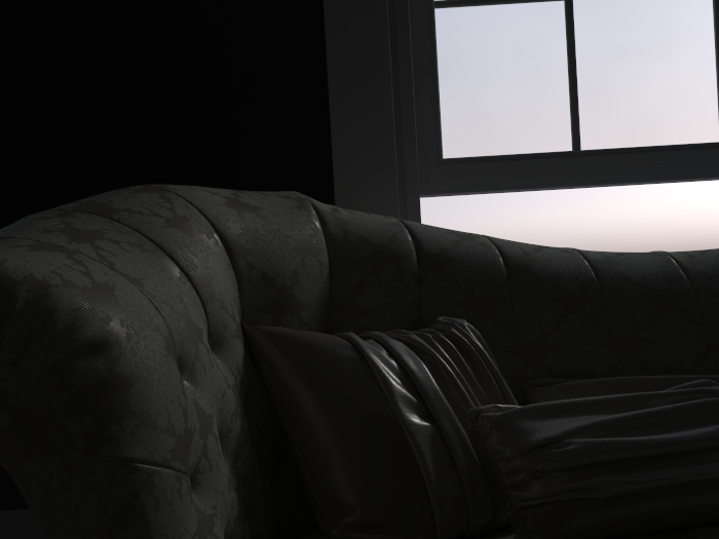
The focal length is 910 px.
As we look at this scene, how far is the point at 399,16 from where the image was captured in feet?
8.59

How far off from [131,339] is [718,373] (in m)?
1.35

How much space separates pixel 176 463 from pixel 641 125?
2.00 metres

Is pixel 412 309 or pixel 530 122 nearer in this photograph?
pixel 412 309

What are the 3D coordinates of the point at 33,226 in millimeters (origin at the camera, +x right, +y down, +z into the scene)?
(-482, -63, 1351)

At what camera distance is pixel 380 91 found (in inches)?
102

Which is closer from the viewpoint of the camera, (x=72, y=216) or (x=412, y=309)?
(x=72, y=216)

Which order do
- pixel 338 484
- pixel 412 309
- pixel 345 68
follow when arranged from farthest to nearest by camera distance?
pixel 345 68 → pixel 412 309 → pixel 338 484

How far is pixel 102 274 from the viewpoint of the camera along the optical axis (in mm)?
1208

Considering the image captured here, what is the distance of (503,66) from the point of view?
8.83 feet

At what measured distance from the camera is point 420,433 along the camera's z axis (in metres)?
1.53

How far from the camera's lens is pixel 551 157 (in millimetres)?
2651

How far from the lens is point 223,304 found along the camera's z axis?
5.13 feet

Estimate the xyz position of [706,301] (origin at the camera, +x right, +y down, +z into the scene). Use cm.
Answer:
(77, 7, 202)

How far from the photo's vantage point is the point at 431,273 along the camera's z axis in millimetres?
1990

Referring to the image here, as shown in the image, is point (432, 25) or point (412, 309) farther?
point (432, 25)

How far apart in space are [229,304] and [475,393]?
0.49 m

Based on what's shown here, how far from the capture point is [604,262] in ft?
6.90

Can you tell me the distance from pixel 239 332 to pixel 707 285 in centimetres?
108

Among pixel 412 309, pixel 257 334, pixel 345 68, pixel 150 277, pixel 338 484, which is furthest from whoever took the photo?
pixel 345 68

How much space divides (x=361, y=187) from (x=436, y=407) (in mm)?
1094

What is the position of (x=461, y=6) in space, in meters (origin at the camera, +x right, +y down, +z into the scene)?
(0.30, -0.76, 2.70)

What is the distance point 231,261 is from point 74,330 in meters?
0.65
